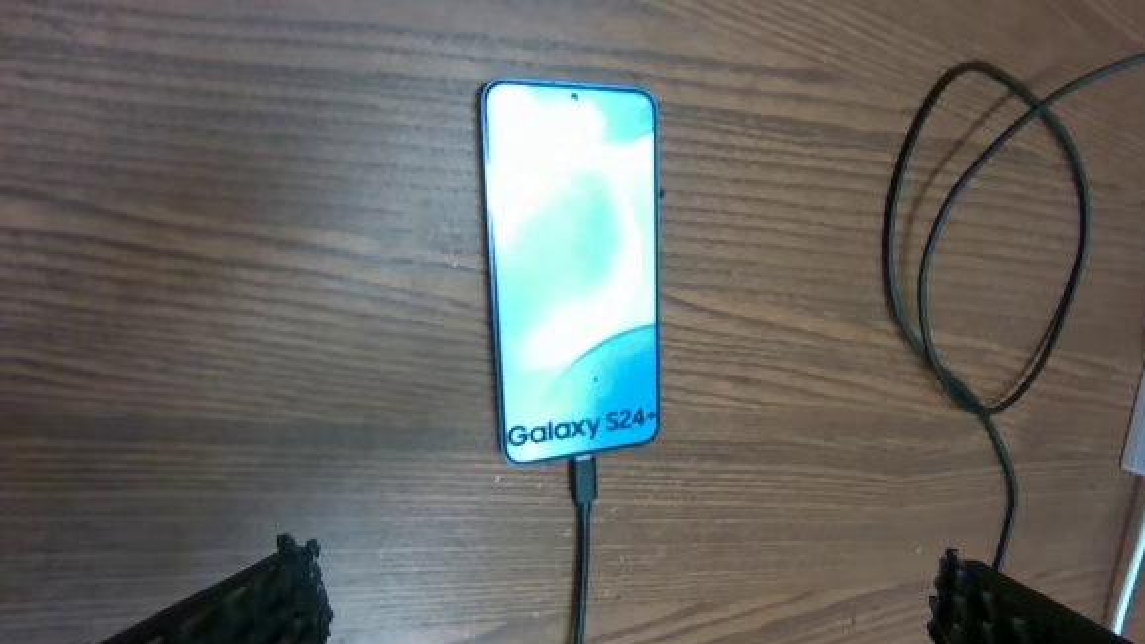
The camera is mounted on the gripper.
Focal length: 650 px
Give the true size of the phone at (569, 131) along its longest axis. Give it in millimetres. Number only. 157
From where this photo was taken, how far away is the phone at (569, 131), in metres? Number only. 0.26
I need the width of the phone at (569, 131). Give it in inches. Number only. 3
